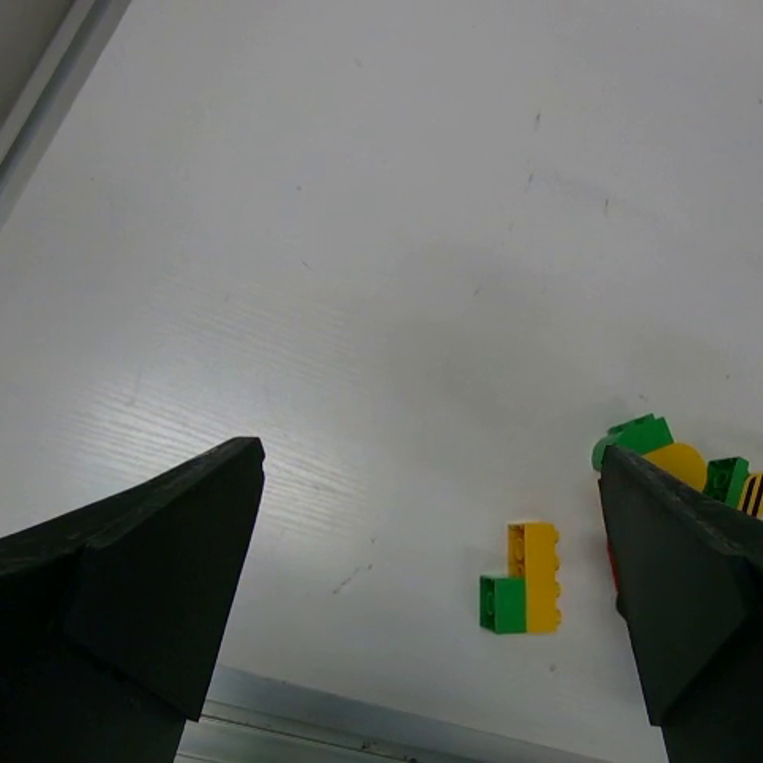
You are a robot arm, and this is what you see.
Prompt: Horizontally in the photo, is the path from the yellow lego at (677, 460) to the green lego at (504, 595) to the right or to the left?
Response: left

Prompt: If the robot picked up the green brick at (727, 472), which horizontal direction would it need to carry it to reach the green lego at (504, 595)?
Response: left

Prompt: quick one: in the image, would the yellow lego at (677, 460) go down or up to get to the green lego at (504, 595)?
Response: down

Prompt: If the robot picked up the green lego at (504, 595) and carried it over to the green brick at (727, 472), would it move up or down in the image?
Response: up

